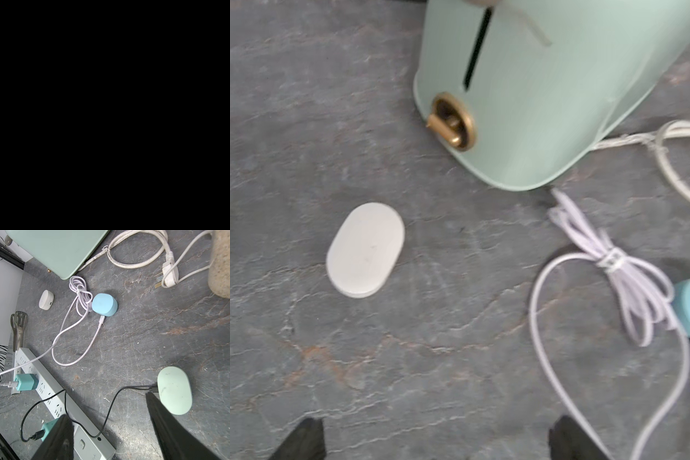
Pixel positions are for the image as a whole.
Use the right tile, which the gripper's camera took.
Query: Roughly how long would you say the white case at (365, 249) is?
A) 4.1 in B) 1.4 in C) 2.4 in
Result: C
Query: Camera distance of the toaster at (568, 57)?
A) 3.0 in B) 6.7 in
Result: B
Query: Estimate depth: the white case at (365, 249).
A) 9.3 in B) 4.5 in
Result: A
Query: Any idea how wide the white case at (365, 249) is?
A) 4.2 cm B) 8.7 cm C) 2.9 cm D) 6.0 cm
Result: A
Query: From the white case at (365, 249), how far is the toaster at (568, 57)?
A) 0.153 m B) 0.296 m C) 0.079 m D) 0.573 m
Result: A
